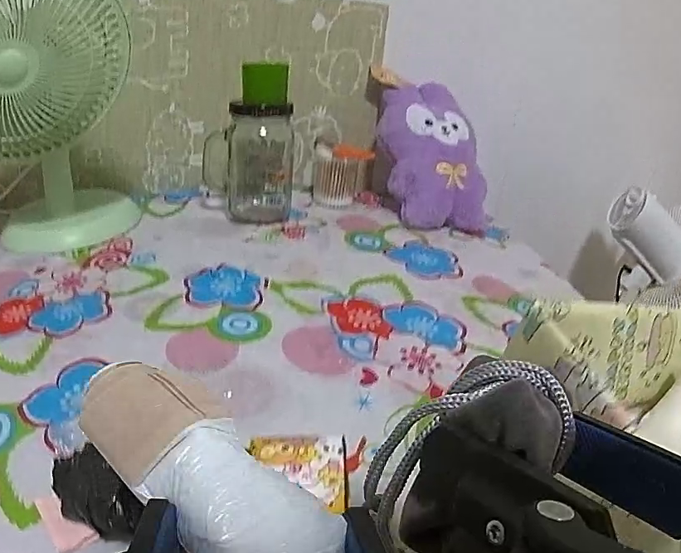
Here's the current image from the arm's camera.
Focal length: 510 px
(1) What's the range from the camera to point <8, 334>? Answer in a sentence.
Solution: From where the picture was taken, point <8, 334> is about 34.8 centimetres away.
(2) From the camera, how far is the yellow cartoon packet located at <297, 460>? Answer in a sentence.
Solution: The camera sees the yellow cartoon packet located at <297, 460> at a depth of 24.0 centimetres.
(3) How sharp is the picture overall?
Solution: Somewhat soft and grainy
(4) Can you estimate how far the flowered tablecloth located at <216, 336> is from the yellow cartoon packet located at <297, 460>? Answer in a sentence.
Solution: The distance from the yellow cartoon packet located at <297, 460> to the flowered tablecloth located at <216, 336> is 16.0 centimetres.
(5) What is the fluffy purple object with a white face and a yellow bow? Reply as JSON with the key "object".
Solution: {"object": "plush toy"}
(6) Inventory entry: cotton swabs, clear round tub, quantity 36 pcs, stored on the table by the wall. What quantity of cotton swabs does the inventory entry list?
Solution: 36 pcs
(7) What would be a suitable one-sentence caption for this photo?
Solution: A gripper holds a plastic-wrapped item over a table covered with a colorful floral cloth.
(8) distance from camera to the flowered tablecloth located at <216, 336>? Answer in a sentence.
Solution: The flowered tablecloth located at <216, 336> has a depth from the camera of 37.5 centimetres.
